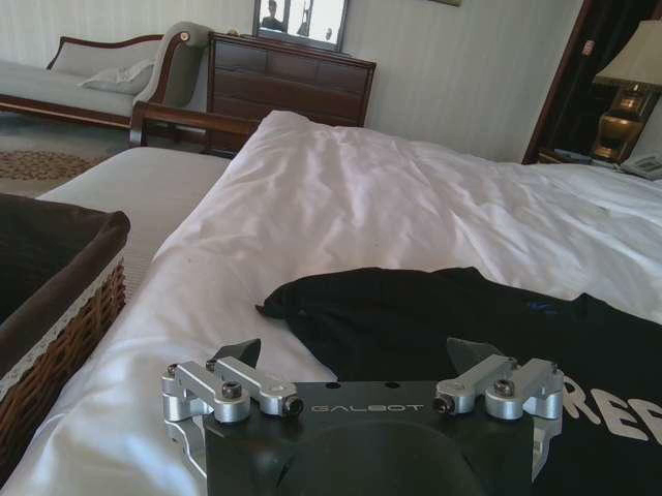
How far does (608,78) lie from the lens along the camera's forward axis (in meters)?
2.181

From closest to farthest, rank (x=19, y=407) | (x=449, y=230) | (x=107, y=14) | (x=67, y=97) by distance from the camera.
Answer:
1. (x=19, y=407)
2. (x=449, y=230)
3. (x=67, y=97)
4. (x=107, y=14)

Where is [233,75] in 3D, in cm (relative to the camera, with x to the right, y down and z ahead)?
(-67.7, -121.6, 278.3)

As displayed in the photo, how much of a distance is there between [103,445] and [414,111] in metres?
3.518

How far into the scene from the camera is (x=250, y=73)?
2782 mm

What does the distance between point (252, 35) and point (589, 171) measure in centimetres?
250.3

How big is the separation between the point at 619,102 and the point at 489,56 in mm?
1257

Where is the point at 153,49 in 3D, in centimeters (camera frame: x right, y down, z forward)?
(-129.4, -148.3, 293.7)

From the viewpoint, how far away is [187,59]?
105.90 inches

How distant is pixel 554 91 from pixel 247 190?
3.451m

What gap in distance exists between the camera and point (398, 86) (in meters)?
3.309

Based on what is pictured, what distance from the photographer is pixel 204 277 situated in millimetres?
398

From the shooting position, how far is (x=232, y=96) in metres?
2.838

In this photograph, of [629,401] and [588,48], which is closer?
[629,401]

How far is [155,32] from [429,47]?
2.098 metres

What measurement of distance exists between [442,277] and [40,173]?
2433 mm

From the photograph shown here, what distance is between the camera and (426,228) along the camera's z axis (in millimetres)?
723

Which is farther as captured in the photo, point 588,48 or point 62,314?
point 588,48

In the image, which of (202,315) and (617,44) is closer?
(202,315)

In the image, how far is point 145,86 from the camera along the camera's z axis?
260.9cm

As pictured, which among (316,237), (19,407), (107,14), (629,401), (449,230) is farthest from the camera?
(107,14)

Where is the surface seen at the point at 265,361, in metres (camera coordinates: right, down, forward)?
(-0.056, 0.090, 0.341)

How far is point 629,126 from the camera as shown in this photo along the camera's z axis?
2213 mm
